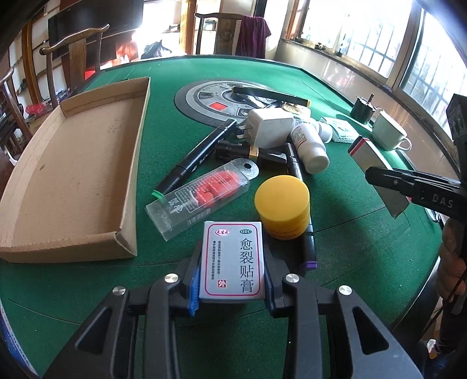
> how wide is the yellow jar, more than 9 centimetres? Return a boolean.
false
